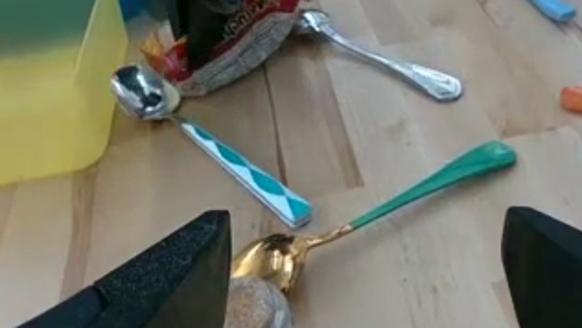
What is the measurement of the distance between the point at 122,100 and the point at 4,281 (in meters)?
0.14

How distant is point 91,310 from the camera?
7.0 centimetres

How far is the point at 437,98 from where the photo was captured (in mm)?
387

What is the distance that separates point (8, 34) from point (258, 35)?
0.796 feet

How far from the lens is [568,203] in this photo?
0.31 meters

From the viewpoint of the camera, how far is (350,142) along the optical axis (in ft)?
1.23

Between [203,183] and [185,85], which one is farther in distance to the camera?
[185,85]

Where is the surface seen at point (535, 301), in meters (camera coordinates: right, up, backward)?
(0.038, -0.021, -0.093)

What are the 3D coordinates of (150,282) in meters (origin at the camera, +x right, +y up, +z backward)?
(-0.018, -0.015, -0.078)

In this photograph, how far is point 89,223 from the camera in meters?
0.36

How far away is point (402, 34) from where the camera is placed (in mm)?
451

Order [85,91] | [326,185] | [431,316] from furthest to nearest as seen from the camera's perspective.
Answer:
1. [85,91]
2. [326,185]
3. [431,316]

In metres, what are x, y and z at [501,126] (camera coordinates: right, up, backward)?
(0.130, 0.023, -0.362)

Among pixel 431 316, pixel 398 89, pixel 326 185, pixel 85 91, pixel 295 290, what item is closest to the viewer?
pixel 431 316

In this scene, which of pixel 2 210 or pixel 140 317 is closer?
pixel 140 317

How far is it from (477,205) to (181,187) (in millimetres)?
177

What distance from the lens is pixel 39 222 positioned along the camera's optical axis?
374mm

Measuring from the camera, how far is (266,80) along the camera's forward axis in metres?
0.44

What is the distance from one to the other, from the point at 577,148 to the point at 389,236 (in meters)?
0.12

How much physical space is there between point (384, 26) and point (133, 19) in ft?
0.75

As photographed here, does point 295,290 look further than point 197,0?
No

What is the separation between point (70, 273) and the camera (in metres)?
0.34

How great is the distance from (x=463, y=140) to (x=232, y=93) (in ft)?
0.55
